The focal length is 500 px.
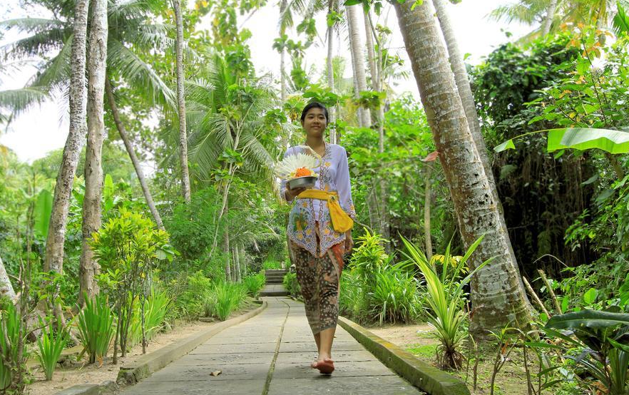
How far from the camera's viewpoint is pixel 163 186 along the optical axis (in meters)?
19.7

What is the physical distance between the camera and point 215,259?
1177cm

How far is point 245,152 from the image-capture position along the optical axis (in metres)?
17.6

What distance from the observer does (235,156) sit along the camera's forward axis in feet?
40.1

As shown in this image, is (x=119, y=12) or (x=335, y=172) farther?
(x=119, y=12)

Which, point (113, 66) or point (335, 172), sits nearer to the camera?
point (335, 172)

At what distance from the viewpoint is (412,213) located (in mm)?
11431

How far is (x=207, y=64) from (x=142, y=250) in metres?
14.6

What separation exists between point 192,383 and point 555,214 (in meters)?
6.31

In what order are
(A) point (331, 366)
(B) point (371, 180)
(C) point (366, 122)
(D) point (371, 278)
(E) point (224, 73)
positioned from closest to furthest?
(A) point (331, 366) → (D) point (371, 278) → (B) point (371, 180) → (C) point (366, 122) → (E) point (224, 73)

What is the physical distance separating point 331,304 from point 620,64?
4717mm

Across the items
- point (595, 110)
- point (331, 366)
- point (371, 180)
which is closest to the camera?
point (331, 366)

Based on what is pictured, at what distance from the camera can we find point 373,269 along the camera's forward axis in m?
8.03

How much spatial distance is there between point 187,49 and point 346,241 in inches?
584

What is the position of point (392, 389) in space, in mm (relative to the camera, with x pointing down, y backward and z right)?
(1207, -3178, 490)

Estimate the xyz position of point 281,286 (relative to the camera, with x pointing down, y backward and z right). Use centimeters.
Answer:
(468, -2627, -174)

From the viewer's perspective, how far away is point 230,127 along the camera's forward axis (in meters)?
17.2

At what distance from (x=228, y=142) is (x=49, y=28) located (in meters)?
6.77

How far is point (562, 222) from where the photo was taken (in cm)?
780

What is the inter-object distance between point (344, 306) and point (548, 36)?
6.08 metres

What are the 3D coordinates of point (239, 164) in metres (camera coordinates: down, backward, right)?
(-0.82, -12.35, -1.86)

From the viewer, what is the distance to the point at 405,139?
9.68m

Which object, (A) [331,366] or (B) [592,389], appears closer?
(B) [592,389]
